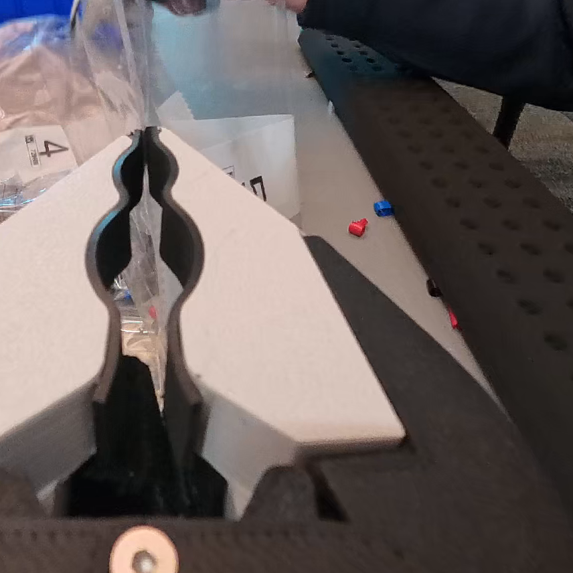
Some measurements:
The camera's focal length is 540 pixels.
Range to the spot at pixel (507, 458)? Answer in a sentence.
From the lens, the spot at pixel (507, 458) is about 7 centimetres away.
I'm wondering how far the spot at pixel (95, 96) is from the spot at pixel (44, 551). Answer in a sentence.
Measured point to point, the spot at pixel (44, 551) and the spot at pixel (95, 96) are 16 centimetres apart.
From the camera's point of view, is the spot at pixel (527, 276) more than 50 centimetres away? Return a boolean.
false
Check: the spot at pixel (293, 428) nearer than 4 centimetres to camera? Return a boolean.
false
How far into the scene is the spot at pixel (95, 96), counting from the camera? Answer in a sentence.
The distance between the lens and the spot at pixel (95, 96) is 18 centimetres.
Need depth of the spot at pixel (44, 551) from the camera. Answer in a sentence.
The spot at pixel (44, 551) appears at a camera distance of 5 centimetres.
